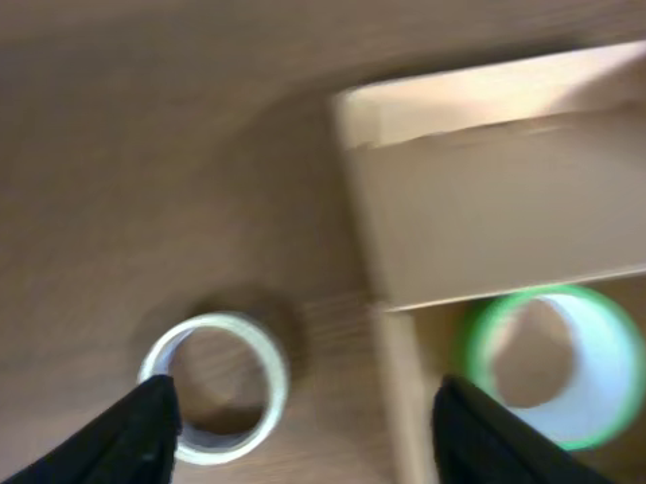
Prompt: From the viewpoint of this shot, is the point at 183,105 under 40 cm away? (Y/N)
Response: Y

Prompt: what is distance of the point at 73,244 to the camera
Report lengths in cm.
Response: approx. 31 cm

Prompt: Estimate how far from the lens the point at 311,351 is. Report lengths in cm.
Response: approx. 29 cm

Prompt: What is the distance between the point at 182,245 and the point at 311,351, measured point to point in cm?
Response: approx. 12 cm

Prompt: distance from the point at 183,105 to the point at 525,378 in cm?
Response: approx. 30 cm

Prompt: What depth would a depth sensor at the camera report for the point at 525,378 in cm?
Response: approx. 29 cm

